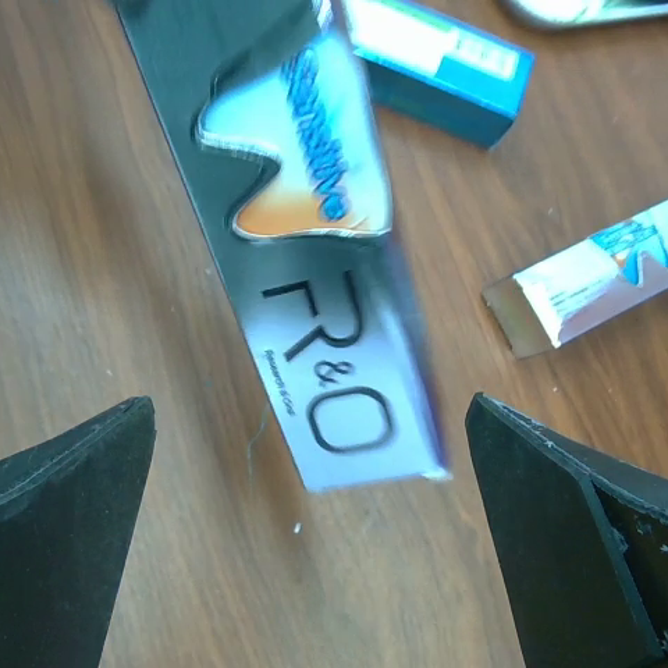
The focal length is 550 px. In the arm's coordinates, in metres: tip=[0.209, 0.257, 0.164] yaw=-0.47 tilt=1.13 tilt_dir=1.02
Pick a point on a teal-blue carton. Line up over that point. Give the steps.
Teal-blue carton: at (437, 70)
Where the gripper would land: (301, 415)
Offset right in the image ≈ 0.093 m
Offset up in the image ≈ 0.217 m
Image right, in the arm's axes = (cos(yaw), sin(yaw)) = (cos(-0.47), sin(-0.47)) = (0.892, -0.453)
Image up, in the arm's axes = (-sin(yaw), cos(yaw)) = (0.453, 0.892)
Move = offset right × image right + offset up × image up = 0.093 × (0.892, -0.453) + 0.217 × (0.453, 0.892) = (0.181, 0.151) m
Target = tip + move = (0.209, 0.257) + (0.181, 0.151) = (0.390, 0.408) m
Distance to move = √(0.181² + 0.151²) = 0.236 m
Lined up before the move (within 0.02 m)? 0.236 ≥ 0.02, so no
